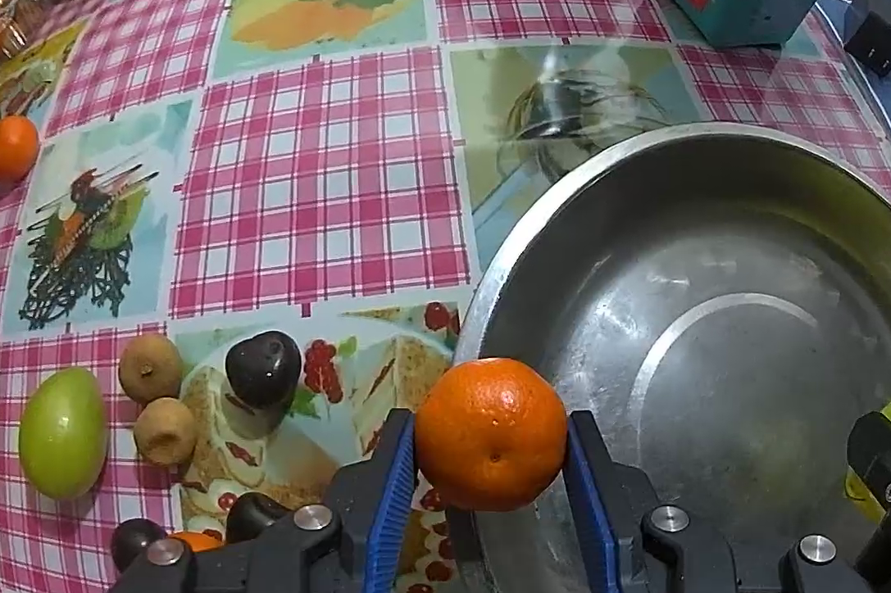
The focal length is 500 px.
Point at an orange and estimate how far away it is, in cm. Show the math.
Location: (491, 424)
Edge pixels: (415, 434), (565, 434)
Span in the image = 565 − 415 = 150 px
Physical span ≈ 3.4 cm
Depth = focal length × physical span ÷ span in the image = 500 × 3.4 ÷ 150 = 11.3 cm
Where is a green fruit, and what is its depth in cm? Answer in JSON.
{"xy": [63, 421], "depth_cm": 12.9}
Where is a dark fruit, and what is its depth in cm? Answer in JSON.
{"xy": [263, 365], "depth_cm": 15.1}
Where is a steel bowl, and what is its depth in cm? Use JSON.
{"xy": [710, 287], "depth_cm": 18.5}
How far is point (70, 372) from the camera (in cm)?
14.4
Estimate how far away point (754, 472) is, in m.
0.16
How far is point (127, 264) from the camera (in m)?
0.18
